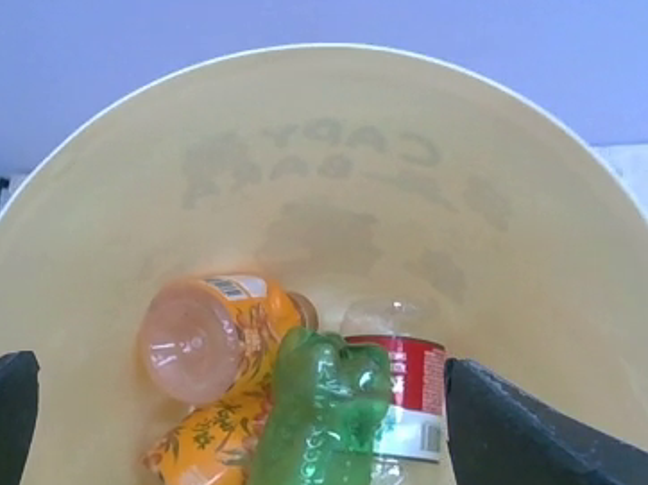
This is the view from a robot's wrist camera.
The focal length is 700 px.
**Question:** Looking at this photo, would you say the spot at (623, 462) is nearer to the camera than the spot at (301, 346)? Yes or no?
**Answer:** yes

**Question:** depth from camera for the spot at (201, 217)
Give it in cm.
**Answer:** 33.7 centimeters

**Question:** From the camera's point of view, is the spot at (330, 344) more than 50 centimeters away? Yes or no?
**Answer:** no

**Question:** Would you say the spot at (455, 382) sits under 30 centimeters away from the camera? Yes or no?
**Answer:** yes

